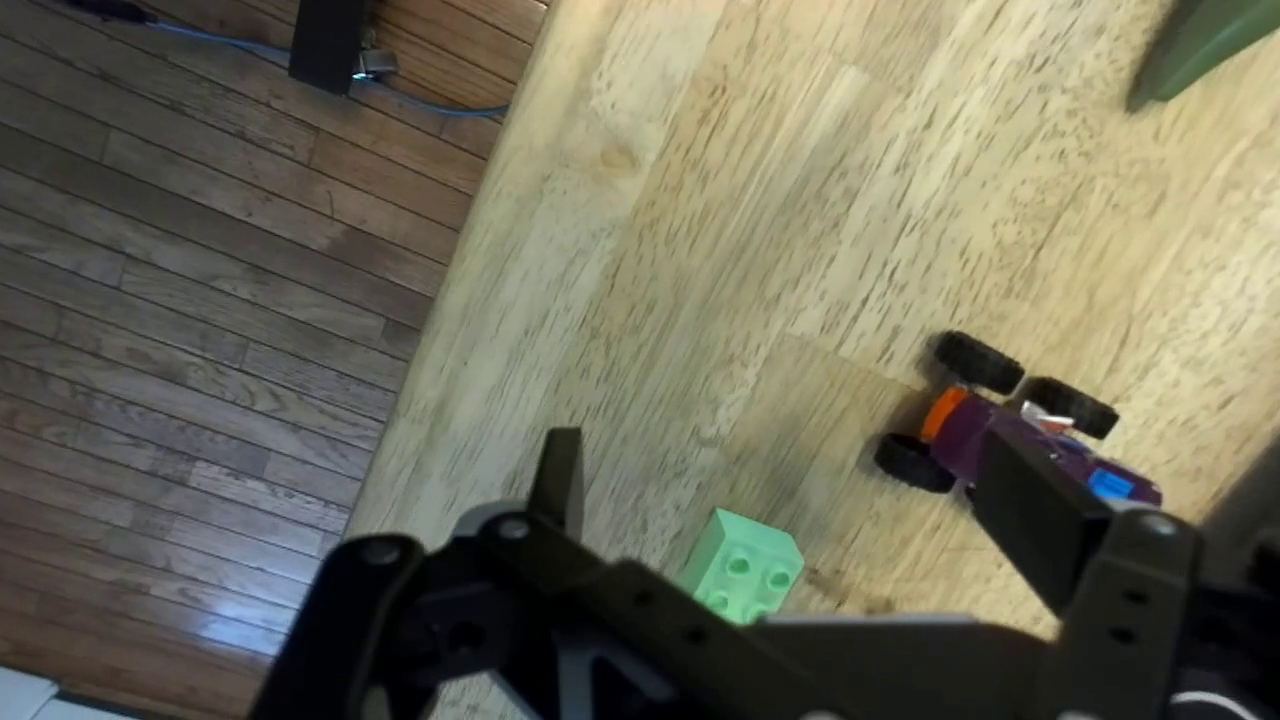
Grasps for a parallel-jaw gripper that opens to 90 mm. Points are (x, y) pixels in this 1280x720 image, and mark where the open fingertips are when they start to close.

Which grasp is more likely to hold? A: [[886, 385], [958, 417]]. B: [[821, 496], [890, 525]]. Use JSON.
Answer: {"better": "A", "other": "misses"}

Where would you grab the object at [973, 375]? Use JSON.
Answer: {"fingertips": [[879, 501], [991, 299]]}

